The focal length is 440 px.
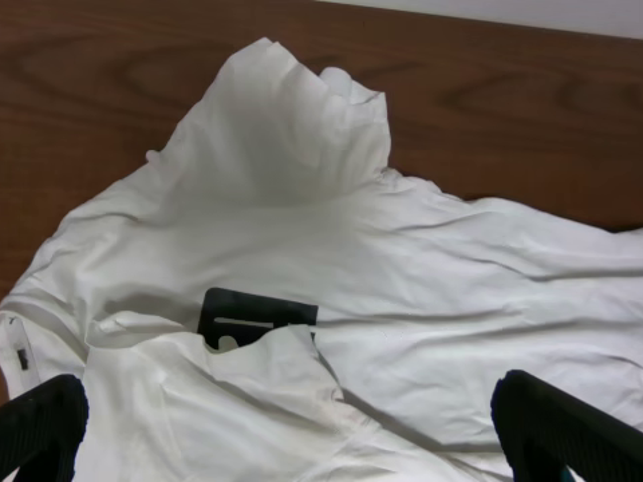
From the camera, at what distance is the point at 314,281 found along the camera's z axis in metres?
0.34

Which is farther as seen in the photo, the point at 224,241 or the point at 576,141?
the point at 576,141

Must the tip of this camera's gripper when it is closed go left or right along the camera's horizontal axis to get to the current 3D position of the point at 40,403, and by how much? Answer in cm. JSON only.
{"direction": "left", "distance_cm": 4.3}

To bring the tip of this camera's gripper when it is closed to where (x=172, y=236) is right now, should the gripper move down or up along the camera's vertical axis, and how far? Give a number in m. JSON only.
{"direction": "up", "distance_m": 0.037}

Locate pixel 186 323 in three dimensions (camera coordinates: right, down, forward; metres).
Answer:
(-0.096, 0.059, 0.303)

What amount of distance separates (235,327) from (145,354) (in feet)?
0.21

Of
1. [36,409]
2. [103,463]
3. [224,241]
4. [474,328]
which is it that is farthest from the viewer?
[474,328]

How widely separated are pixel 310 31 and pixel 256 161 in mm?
158

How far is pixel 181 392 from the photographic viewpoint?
285mm

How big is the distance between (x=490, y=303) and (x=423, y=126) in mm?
172

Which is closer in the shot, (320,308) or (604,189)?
(320,308)

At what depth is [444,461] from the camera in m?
0.32

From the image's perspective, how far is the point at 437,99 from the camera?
43.2 cm

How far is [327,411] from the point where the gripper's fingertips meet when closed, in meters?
0.23

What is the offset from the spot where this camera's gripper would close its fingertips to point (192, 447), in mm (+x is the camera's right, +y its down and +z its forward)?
(-78, 104, 187)

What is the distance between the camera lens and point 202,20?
391 mm

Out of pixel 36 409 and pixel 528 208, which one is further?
pixel 528 208

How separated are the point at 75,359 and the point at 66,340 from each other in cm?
1.4

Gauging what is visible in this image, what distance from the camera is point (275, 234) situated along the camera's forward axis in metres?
0.34

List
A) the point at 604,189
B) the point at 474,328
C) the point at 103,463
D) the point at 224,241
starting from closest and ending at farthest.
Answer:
the point at 103,463, the point at 224,241, the point at 474,328, the point at 604,189

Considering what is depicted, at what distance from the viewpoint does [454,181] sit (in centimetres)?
40.7

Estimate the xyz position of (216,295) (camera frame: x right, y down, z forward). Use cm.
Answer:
(-7.7, 4.0, 31.4)

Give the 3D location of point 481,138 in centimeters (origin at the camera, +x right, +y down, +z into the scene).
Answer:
(15.3, -9.9, 43.1)

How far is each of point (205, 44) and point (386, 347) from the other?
0.30m

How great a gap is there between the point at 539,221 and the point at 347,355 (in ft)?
0.72

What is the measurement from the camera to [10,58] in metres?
0.33

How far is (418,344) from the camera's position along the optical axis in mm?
346
